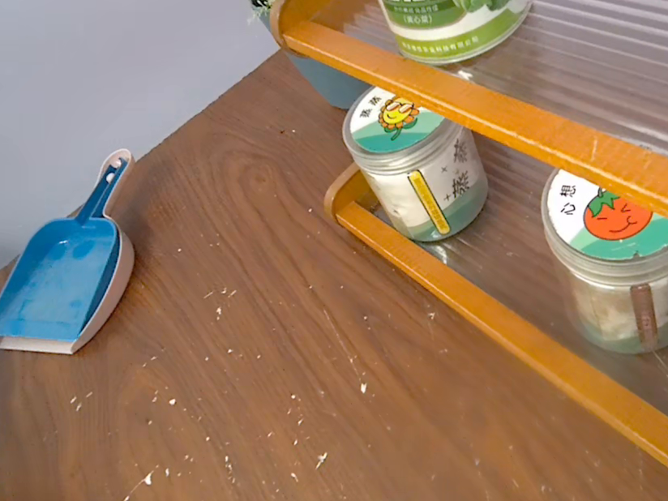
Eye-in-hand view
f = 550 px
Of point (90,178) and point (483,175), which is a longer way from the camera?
Point (90,178).
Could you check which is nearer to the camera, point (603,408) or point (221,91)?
Point (603,408).
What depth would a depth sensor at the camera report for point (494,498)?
30.7 cm.
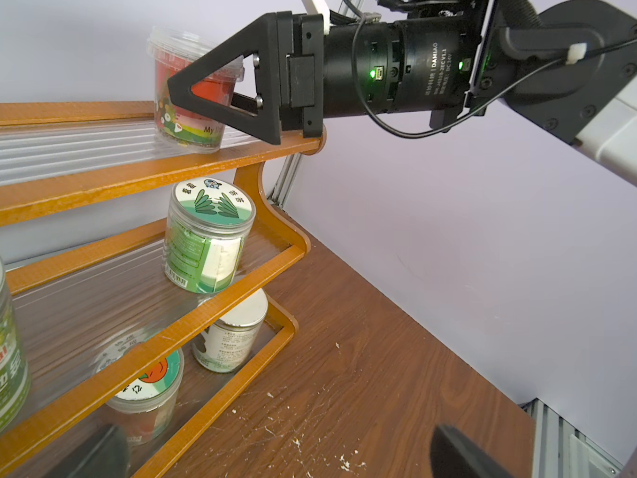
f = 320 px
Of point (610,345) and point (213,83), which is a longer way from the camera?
Point (610,345).
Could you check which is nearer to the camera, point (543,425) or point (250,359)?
Point (250,359).
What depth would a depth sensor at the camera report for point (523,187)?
61.6 cm.
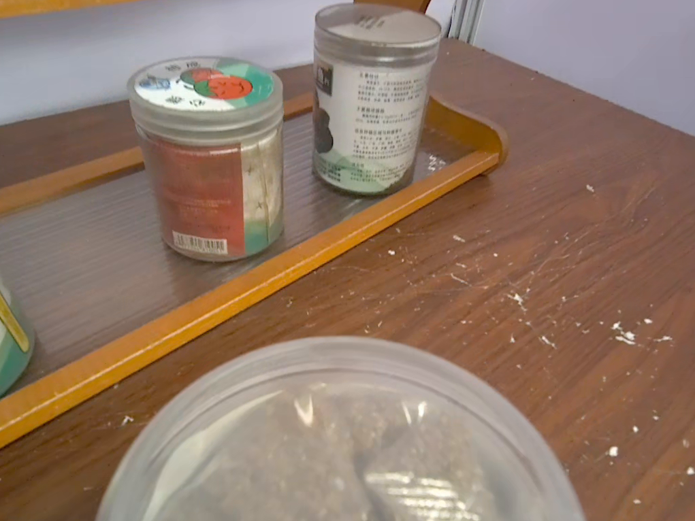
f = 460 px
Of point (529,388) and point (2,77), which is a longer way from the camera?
Point (2,77).
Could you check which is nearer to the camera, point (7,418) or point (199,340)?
Point (7,418).
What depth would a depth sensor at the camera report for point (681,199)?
43.5 cm.
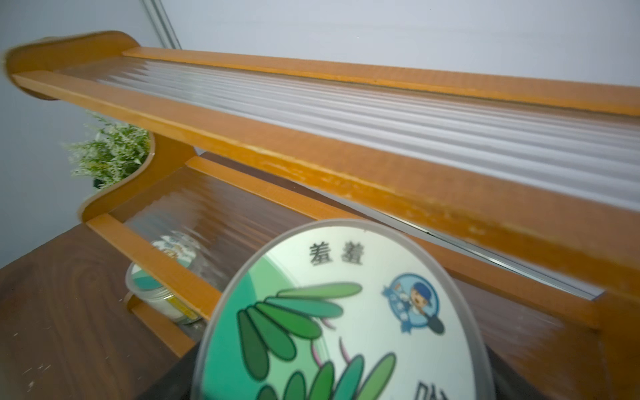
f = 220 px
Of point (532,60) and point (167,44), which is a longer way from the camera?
Point (167,44).
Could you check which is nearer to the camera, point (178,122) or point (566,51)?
Point (178,122).
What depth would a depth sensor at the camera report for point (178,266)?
20.8 cm.
